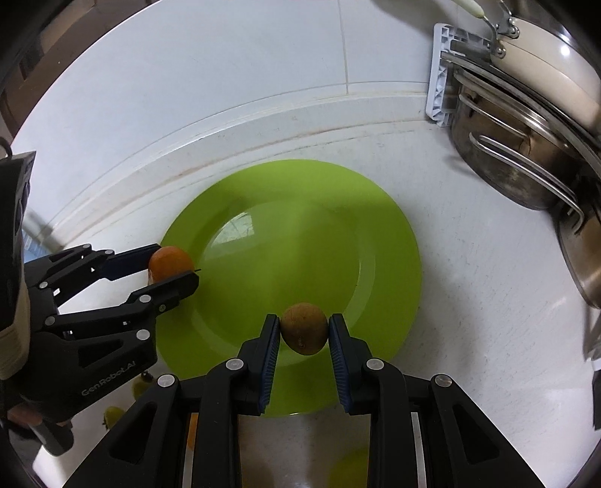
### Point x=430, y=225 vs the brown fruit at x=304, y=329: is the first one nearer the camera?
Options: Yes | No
No

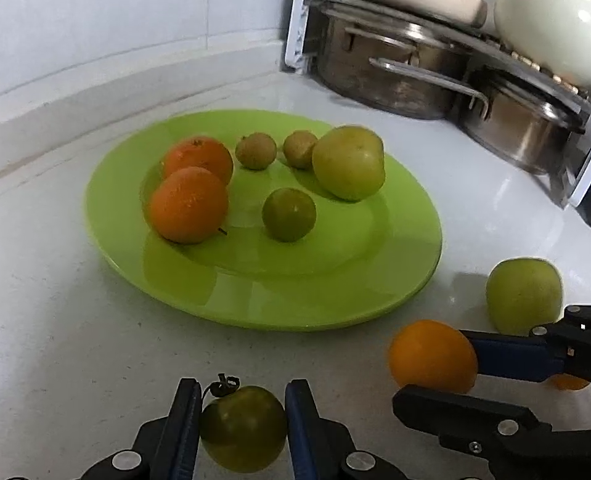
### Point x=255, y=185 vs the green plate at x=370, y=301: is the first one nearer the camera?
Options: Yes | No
No

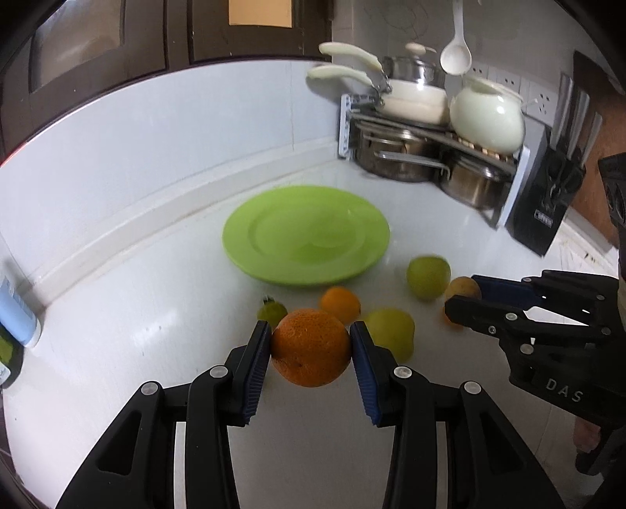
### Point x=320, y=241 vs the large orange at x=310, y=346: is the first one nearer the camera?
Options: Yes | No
No

